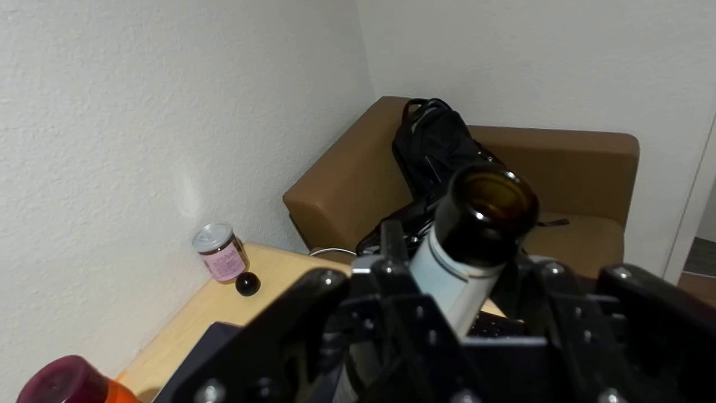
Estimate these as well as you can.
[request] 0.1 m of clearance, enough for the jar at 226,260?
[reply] Yes
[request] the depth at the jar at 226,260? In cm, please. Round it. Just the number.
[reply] 87
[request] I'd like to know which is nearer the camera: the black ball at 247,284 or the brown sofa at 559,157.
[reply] black ball
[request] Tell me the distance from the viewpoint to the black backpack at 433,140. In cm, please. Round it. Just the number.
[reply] 113
